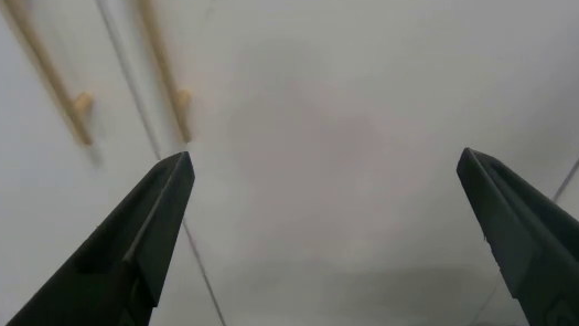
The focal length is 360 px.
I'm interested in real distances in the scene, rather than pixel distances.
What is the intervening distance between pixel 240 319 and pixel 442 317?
32.3 centimetres

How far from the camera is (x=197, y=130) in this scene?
292 millimetres

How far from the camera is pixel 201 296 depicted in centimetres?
49.9

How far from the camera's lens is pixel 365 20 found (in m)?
0.231

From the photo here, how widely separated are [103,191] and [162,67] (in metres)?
0.158

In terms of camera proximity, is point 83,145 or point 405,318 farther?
point 405,318

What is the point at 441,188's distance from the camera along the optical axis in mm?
337

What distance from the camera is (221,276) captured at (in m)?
0.457

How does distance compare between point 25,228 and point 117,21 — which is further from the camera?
point 25,228

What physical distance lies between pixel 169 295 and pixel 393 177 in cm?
35.8

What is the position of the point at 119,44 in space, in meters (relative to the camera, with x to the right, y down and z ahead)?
(-0.113, -0.078, 0.245)

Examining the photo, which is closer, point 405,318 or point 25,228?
point 25,228

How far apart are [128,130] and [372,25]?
0.203 metres

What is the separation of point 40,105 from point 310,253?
296 millimetres

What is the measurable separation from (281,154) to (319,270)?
20.0 centimetres

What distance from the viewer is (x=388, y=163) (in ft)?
1.033

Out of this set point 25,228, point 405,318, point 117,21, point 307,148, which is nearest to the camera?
point 117,21

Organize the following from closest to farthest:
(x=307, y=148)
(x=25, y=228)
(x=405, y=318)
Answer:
(x=307, y=148), (x=25, y=228), (x=405, y=318)

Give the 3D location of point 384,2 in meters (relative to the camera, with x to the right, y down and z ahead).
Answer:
(0.060, -0.099, 0.224)

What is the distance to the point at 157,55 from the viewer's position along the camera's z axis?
24.9 centimetres

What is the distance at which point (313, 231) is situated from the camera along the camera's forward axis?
15.19 inches

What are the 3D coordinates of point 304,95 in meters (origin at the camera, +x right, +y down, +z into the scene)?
(0.012, -0.050, 0.270)

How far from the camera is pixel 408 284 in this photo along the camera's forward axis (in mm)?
471
